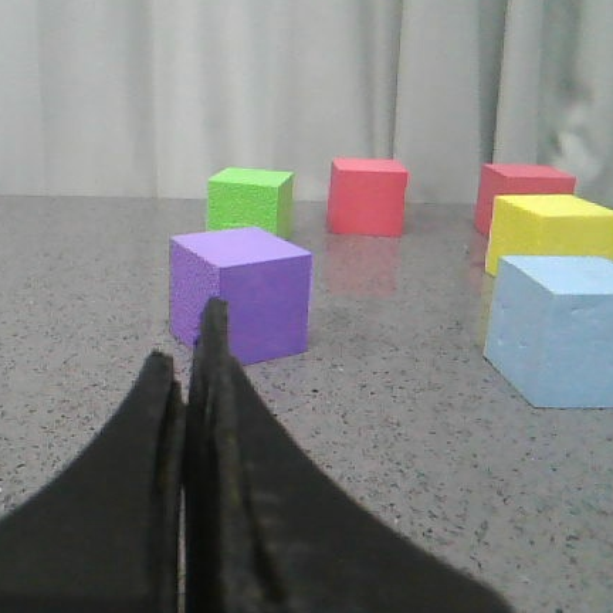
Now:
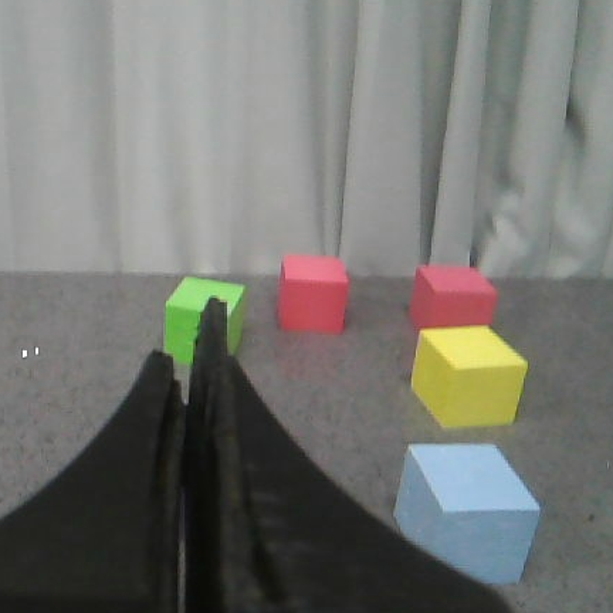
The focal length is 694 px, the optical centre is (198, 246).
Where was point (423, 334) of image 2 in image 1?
[501, 199]
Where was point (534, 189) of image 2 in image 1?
[604, 98]
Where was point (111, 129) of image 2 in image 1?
[146, 36]
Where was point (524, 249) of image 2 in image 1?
[595, 166]
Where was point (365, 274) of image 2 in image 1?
[420, 200]
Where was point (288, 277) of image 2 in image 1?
[341, 168]
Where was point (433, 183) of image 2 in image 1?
[492, 95]
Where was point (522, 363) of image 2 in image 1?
out of view
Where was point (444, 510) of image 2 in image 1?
[554, 293]
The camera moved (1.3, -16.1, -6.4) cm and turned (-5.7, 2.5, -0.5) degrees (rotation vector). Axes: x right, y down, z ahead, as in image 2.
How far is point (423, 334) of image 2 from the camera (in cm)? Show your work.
Match in image 1: (501, 199)
Lens distortion: small
Without the rotation = (501, 199) rotated by (5.7, -2.5, 0.5) degrees = (470, 133)
Parallax in y = 133 − 334 = -201 px
Pixels from centre = 133 − 246 = -113 px
Depth = (focal length × move down − pixels from centre × move ahead) ÷ parallax = (694 × (-16.1) − (-113) × (-6.4)) ÷ (-201) = (-11173.4 − 723.2) ÷ (-201) = -11896.6 ÷ (-201) = 59.2 cm
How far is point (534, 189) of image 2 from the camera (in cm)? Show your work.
Match in image 1: (604, 98)
Lens distortion: small
Without the rotation = (604, 98) rotated by (5.7, -2.5, 0.5) degrees = (576, 32)
Parallax in y = 32 − 189 = -157 px
Pixels from centre = 32 − 246 = -214 px
Depth = (focal length × move down − pixels from centre × move ahead) ÷ parallax = (694 × (-16.1) − (-214) × (-6.4)) ÷ (-157) = (-11173.4 − 1369.6) ÷ (-157) = -12543 ÷ (-157) = 79.9 cm
